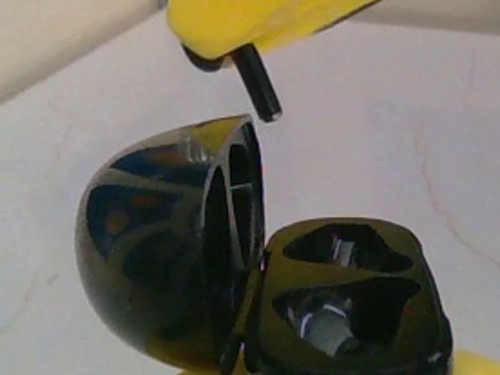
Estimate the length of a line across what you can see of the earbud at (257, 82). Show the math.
Physical size ≈ 1.8 cm
Endpoints: (241, 48), (274, 118)
Apparent size = √((274 - 241)² + (118 - 48)²) = 77 px
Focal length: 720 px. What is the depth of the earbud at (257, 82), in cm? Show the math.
Depth = focal length · physical size / apparent size = 720 · 1.8 / 77 = 16.8 cm
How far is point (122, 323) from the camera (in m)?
0.06
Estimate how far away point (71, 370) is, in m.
0.35
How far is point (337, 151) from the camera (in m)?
0.51
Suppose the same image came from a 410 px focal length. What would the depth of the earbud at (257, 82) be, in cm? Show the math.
Depth = focal length · physical size / apparent size = 410 · 1.8 / 77 = 9.6 cm
